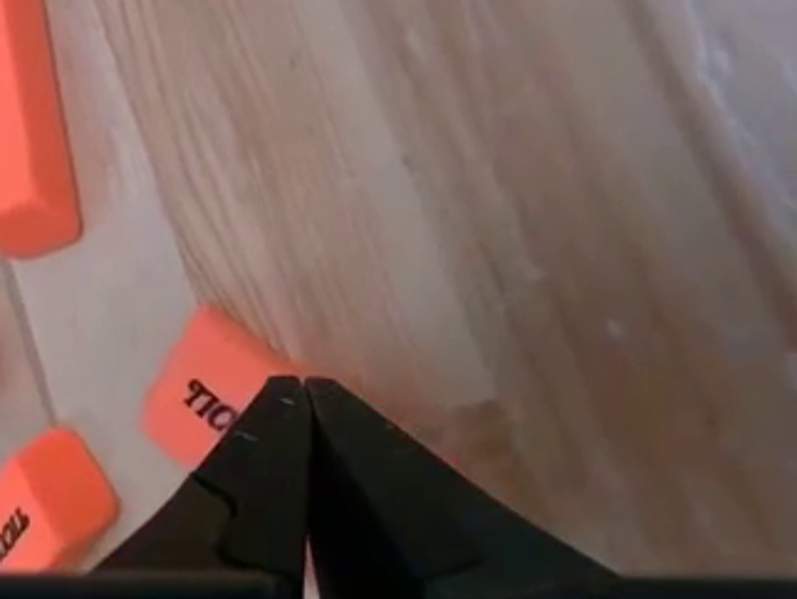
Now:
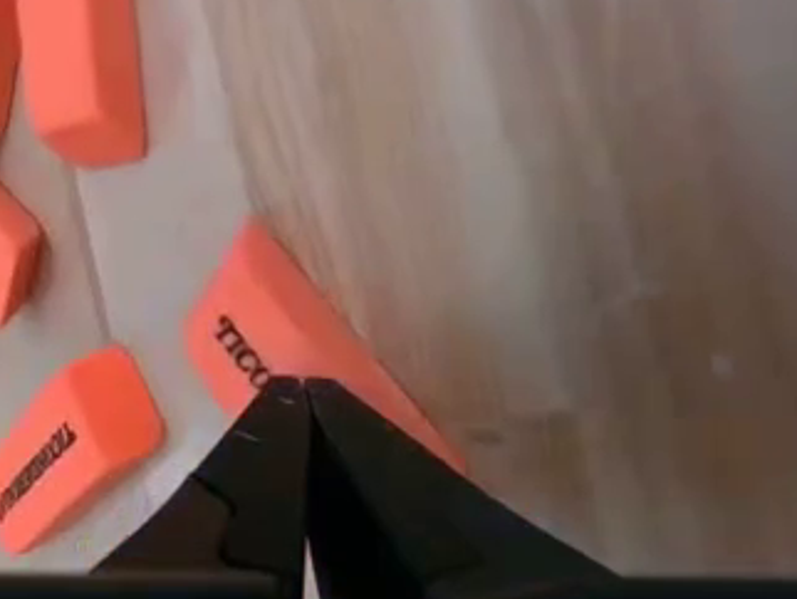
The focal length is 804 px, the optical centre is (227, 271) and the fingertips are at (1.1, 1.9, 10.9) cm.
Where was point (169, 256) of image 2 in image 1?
[111, 330]
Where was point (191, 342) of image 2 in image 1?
[146, 414]
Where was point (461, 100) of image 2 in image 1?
[364, 143]
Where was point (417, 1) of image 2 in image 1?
[314, 66]
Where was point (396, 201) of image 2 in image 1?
[320, 241]
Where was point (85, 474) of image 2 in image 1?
[40, 558]
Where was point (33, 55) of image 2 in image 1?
out of view
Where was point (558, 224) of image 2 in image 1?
[461, 235]
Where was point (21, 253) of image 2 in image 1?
out of view
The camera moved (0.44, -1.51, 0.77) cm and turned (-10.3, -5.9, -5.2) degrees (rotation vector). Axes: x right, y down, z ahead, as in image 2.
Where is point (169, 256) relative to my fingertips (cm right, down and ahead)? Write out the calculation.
Match in image 1: (111, 330)
Lens distortion: small
Without the rotation = (111, 330) rotated by (10.3, 5.9, 5.2) degrees = (196, 178)
Shift in y = 178 − 256 = -78 px
Pixels from centre = 178 − 271 = -93 px
Depth = (focal length × move down − pixels from centre × move ahead) / shift = (804 × (-1.51) − (-93) × 0.77) / (-78) = (-1214.04 − (-71.61)) / (-78) = -1142.43 / (-78) = 14.6 cm
Right of the camera = (x − centre x) × depth / focal length = (169 − 227) × 14.6 / 804 = -1.1 cm
Down from the camera = (y − centre y) × depth / focal length = (256 − 271) × 14.6 / 804 = -0.3 cm
From the fingertips = (right, down, depth) − fingertips = (-1.1, -0.3, 14.6) − (1.1, 1.9, 10.9) = (-2.2, -2.2, 3.7) cm
Would the fingertips close on that exact spot? no
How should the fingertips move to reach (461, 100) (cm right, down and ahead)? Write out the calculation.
Match in image 1: (364, 143)
Lens distortion: small
Without the rotation = (364, 143) rotated by (10.3, 5.9, 5.2) degrees = (478, 2)
Shift in y = 2 − 100 = -98 px
Pixels from centre = 2 − 271 = -269 px
Depth = (focal length × move down − pixels from centre × move ahead) / shift = (804 × (-1.51) − (-269) × 0.77) / (-98) = (-1214.04 − (-207.13)) / (-98) = -1006.91 / (-98) = 10.3 cm
Right of the camera = (x − centre x) × depth / focal length = (461 − 227) × 10.3 / 804 = 3.0 cm
Down from the camera = (y − centre y) × depth / focal length = (100 − 271) × 10.3 / 804 = -2.2 cm
From the fingertips = (right, down, depth) − fingertips = (3.0, -2.2, 10.3) − (1.1, 1.9, 10.9) = (1.9, -4.1, -0.6) cm
Would the fingertips close on that exact spot? no
